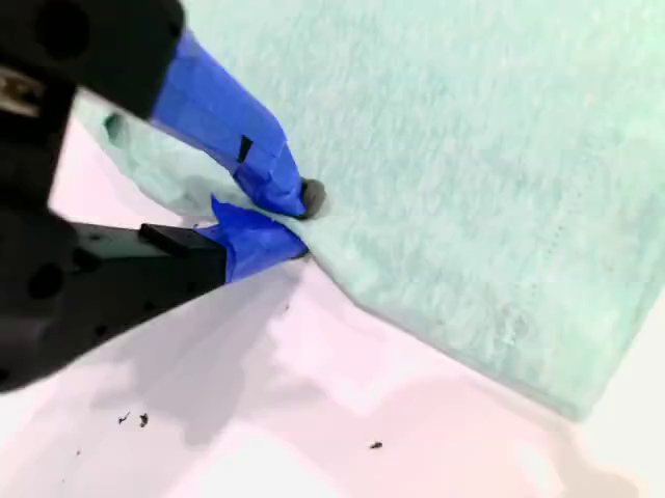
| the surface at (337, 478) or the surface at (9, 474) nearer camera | the surface at (337, 478) |
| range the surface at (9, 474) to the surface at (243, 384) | 89 millimeters |
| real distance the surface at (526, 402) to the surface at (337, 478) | 55 millimeters |
